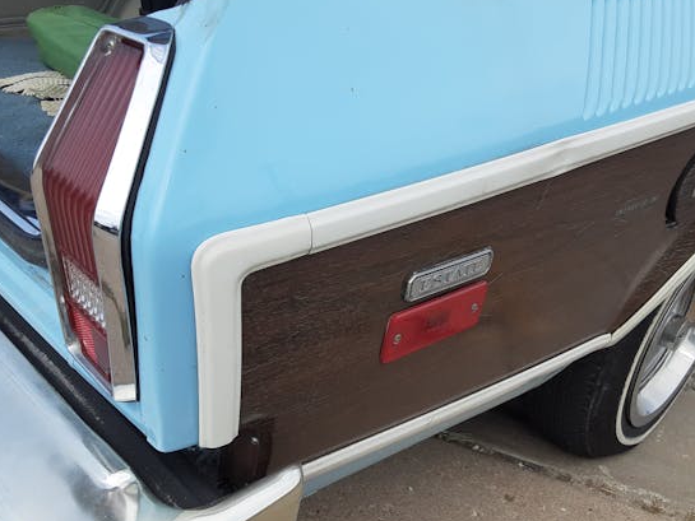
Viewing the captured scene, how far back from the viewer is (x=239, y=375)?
113 centimetres

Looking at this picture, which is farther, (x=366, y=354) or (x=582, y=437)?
(x=582, y=437)

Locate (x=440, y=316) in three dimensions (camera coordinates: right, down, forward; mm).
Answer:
(157, 95, 1353)

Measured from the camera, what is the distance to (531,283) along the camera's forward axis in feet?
4.95

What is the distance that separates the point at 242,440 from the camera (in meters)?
1.23

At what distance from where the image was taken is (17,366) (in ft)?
4.69

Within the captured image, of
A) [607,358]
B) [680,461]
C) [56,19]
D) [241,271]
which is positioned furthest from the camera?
[56,19]

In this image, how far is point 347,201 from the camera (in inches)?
44.7

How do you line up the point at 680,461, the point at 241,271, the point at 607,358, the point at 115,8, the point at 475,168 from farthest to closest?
the point at 115,8, the point at 680,461, the point at 607,358, the point at 475,168, the point at 241,271

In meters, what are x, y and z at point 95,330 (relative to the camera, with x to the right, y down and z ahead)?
(-0.38, 0.11, 1.23)

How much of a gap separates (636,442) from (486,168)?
158cm

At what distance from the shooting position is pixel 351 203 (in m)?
1.14

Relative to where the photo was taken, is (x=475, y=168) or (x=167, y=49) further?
(x=475, y=168)

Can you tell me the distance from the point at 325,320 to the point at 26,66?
2573 millimetres

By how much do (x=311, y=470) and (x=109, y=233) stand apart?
56 centimetres

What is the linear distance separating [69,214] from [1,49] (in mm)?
2751

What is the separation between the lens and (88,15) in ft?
10.3

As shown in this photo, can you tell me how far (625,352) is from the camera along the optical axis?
2059 millimetres

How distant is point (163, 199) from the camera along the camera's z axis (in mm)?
1006

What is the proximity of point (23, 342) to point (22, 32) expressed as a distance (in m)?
2.70

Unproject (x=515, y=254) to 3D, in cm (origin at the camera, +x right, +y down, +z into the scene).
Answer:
(30, -1, 143)

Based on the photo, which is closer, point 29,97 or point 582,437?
point 582,437

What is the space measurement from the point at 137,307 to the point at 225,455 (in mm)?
308
